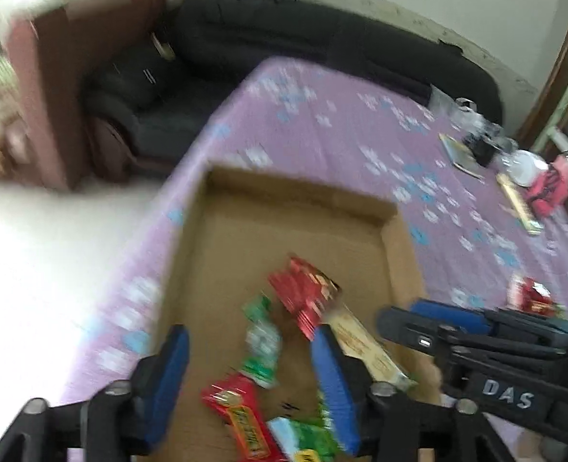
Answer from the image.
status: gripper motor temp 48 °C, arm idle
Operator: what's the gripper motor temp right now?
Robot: The gripper motor is at 48 °C.
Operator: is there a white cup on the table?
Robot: Yes, there's a white cup toward the right side of the table.
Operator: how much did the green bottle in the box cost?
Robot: can't tell from the photo
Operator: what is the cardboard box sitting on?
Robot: It's on a table with a purple floral cover.
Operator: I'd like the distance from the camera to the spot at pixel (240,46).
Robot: approximately 119.2 cm
